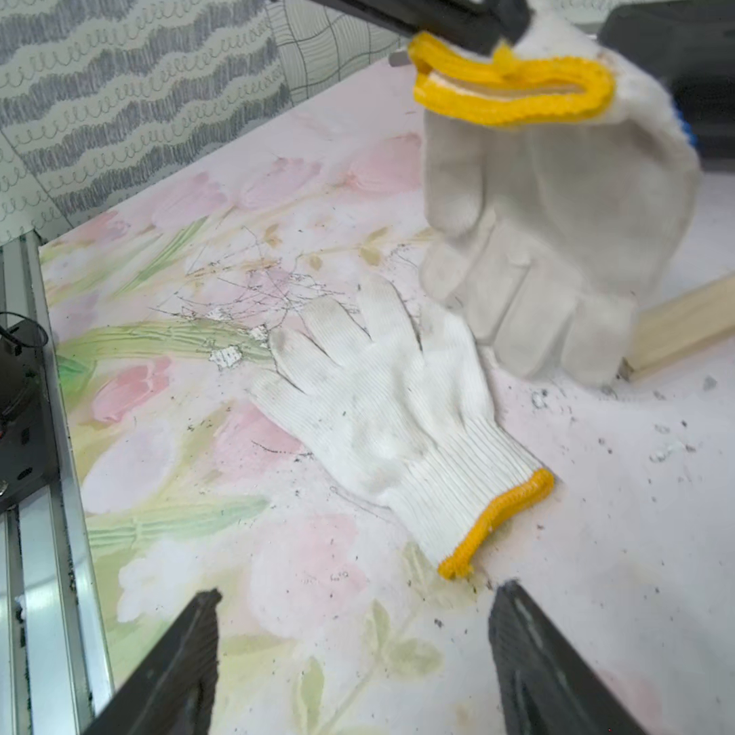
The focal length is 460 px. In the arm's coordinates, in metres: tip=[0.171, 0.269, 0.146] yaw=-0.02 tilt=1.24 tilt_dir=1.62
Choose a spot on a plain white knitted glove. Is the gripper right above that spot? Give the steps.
Plain white knitted glove: at (383, 406)
Going straight down, the gripper lands at: (415, 721)
Error right in the picture ≈ -0.006 m
Error up in the picture ≈ 0.145 m
Picture right, in the arm's axes = (cos(yaw), sin(yaw)) = (cos(-0.02), sin(-0.02)) = (1.000, -0.020)
Picture up, in the arm's axes = (-sin(yaw), cos(yaw)) = (0.020, 1.000)
Move = error right * picture right + error up * picture up = -0.006 * (1.000, -0.020) + 0.145 * (0.020, 1.000) = (-0.003, 0.145) m
Goal = tip + move = (0.171, 0.269) + (-0.003, 0.145) = (0.168, 0.414) m
Distance to move = sqrt((-0.003)^2 + 0.145^2) = 0.145 m
Lined up (within 0.02 m)? 0.145 >= 0.02, so no
